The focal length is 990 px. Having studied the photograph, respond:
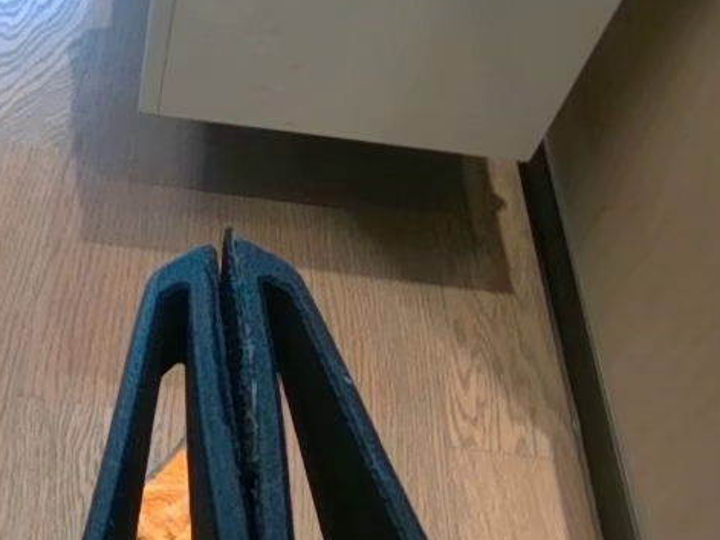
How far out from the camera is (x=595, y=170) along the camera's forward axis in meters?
1.000

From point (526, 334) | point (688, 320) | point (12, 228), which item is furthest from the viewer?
point (526, 334)

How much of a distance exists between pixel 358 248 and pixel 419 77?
20.4 cm

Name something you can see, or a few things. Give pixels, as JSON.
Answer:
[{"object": "cloth", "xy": [162, 528]}]

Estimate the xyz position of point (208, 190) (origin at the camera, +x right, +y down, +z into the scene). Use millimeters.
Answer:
(-168, -88, 1043)

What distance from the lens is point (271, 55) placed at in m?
0.892

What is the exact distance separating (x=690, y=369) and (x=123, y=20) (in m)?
0.765

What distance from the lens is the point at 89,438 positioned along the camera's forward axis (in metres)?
0.819

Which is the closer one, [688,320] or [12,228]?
[688,320]

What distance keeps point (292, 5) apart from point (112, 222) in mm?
288

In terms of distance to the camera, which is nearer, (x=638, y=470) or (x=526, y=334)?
(x=638, y=470)

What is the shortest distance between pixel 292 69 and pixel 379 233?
0.239m

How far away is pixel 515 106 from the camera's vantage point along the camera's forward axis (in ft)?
3.216

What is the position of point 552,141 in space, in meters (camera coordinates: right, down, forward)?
(0.191, -0.137, 1.101)

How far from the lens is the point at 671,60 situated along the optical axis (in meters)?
0.907

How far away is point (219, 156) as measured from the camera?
108.2 centimetres

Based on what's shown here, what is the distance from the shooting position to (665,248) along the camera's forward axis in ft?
2.869

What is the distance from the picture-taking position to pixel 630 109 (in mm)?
958
